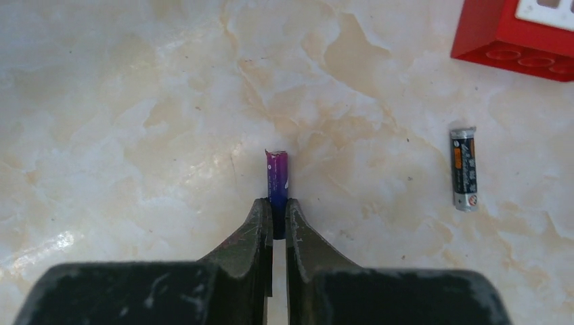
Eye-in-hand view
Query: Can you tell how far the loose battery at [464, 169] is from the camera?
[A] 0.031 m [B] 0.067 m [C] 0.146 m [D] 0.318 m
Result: [C] 0.146 m
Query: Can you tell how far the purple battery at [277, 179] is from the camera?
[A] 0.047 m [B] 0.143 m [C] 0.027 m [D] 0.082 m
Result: [B] 0.143 m
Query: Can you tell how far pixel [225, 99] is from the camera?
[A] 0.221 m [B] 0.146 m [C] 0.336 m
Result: [B] 0.146 m
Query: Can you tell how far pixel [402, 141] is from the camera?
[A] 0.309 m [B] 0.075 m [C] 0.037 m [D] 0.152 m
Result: [D] 0.152 m
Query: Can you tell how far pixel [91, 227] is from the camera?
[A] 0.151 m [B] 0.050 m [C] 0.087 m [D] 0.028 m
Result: [A] 0.151 m
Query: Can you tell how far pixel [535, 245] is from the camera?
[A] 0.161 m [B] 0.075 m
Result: [A] 0.161 m
